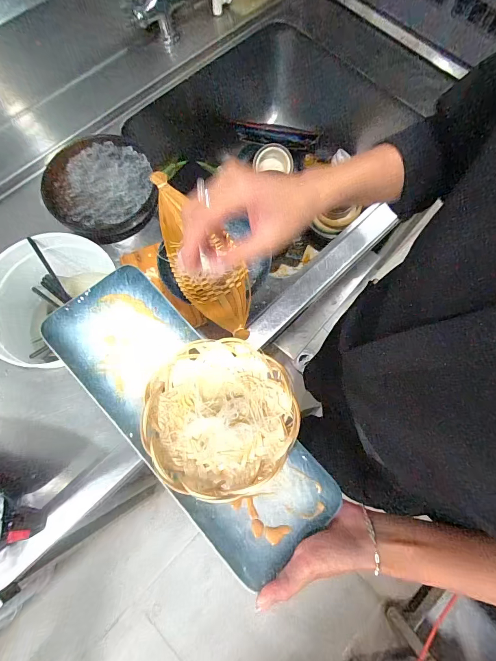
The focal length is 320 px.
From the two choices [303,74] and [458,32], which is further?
[303,74]

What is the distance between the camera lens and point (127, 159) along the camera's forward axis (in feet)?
1.926

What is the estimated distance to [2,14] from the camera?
53.9 centimetres

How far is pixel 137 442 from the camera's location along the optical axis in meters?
0.321

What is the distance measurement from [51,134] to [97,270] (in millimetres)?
309

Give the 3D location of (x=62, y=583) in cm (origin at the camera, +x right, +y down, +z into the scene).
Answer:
(-62.1, 85.1, 107.4)

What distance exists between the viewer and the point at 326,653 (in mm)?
1067

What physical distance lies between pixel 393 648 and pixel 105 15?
1.862m

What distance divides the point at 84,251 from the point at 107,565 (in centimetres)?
110.2

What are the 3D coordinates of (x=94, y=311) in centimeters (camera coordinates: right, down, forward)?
(-17.1, -2.1, 36.1)

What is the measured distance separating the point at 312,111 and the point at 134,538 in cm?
152.2

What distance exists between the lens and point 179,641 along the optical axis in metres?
1.072

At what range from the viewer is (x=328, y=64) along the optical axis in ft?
2.846

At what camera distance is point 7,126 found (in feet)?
2.089

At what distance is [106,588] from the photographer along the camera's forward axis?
109.7 cm

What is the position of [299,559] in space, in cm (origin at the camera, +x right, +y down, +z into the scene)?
(4.7, 20.8, 29.1)

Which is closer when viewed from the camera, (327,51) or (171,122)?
(171,122)

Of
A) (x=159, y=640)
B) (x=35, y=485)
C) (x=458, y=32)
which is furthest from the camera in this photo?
(x=159, y=640)

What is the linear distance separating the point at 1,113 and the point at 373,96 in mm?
784

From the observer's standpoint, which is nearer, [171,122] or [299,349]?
[171,122]

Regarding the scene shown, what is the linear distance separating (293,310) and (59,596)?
1.263 metres

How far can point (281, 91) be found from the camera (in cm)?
89.3

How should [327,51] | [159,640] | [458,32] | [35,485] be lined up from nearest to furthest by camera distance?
[35,485], [458,32], [327,51], [159,640]
